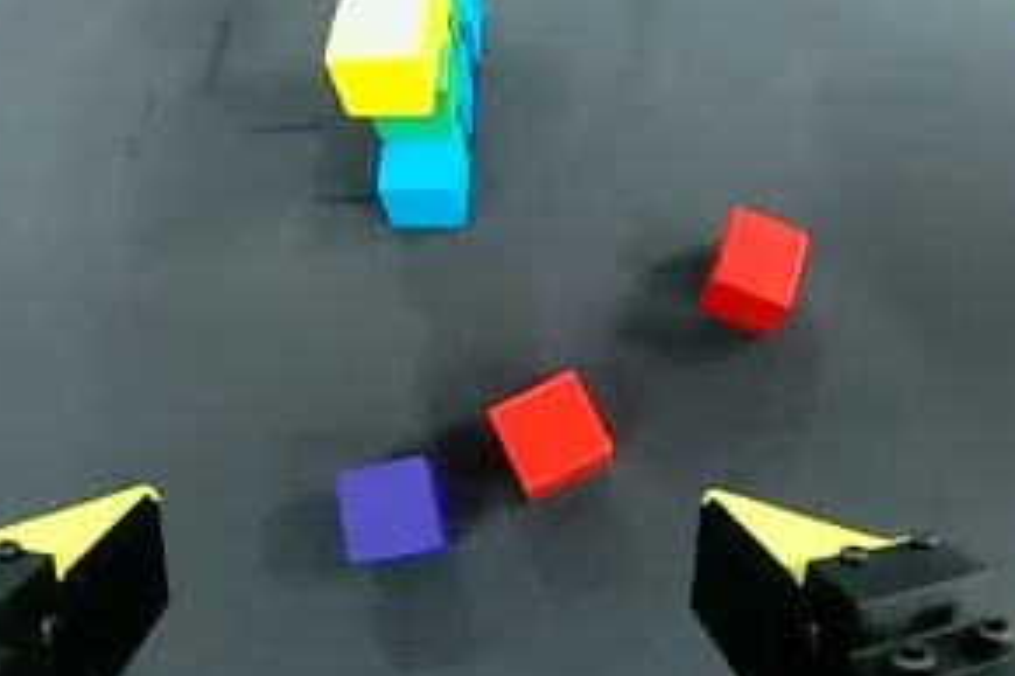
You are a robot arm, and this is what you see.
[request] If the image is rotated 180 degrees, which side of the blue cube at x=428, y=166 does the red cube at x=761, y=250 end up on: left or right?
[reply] left
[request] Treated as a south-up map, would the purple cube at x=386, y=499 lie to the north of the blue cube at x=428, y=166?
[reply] yes
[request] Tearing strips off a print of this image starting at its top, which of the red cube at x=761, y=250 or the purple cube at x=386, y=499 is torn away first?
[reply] the red cube
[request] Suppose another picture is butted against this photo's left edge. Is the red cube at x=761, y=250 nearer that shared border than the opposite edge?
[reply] no
